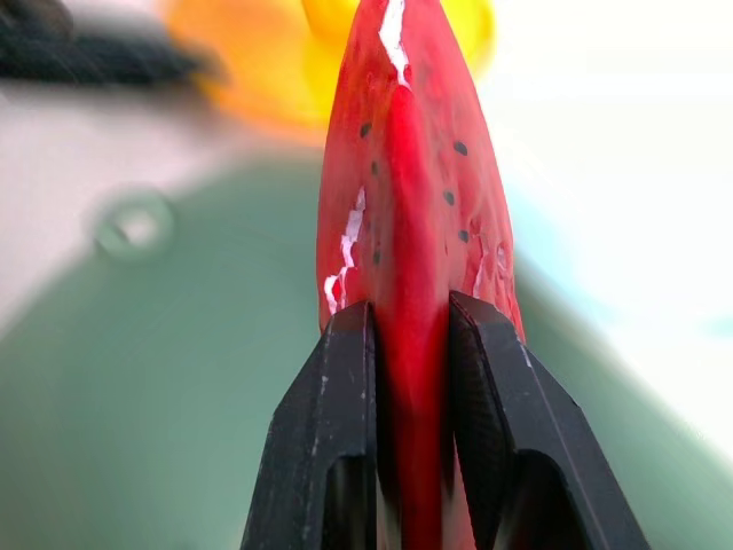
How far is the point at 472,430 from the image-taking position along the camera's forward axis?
0.067m

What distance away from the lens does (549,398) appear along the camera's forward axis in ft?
0.204

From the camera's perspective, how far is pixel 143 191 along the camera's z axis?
0.215 m

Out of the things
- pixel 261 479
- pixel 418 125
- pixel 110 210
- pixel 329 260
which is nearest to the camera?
pixel 261 479

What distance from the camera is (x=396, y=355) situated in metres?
0.073

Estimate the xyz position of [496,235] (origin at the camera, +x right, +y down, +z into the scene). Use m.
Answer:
(0.036, -0.010, 0.119)

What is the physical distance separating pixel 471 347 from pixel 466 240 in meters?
0.037

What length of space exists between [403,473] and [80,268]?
182mm

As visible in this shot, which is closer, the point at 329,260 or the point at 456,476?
the point at 456,476

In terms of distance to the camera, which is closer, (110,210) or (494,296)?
(494,296)

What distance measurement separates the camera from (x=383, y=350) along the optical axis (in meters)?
0.076

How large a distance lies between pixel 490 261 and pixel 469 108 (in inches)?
1.48

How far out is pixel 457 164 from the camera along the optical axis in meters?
0.095

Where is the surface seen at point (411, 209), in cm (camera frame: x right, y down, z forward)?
(0.9, -1.1, 7.5)

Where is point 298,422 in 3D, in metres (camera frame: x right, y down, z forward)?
(-0.008, 0.020, 0.062)

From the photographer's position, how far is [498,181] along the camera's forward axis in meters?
0.126

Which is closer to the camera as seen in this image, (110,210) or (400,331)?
(400,331)

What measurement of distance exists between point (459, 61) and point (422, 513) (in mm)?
97

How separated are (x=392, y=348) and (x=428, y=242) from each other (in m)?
0.019

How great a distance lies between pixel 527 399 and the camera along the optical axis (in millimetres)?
62

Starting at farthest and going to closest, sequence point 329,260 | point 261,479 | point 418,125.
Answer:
1. point 329,260
2. point 418,125
3. point 261,479

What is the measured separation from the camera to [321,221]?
119mm

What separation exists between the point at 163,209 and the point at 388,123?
0.163 metres
